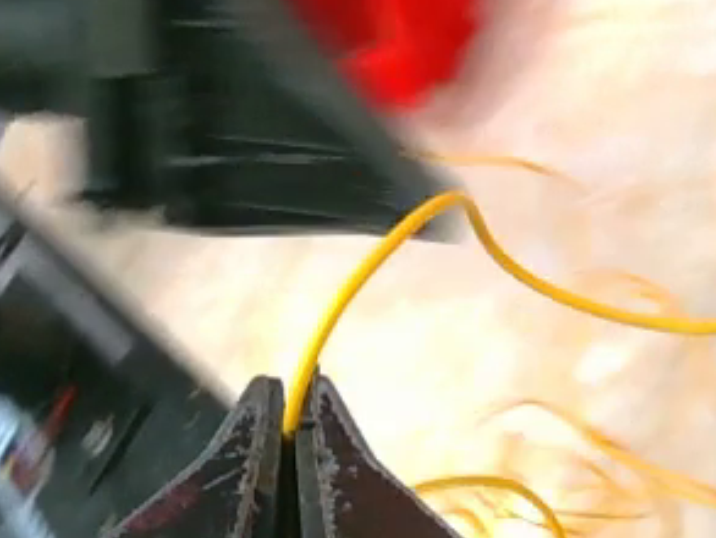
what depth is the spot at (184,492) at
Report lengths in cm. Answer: 10 centimetres
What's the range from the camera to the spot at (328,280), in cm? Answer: 49 centimetres
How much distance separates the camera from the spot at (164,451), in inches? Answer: 20 inches
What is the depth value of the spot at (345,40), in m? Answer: 0.54 metres
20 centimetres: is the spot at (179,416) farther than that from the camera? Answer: Yes
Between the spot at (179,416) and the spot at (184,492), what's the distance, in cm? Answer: 43 centimetres
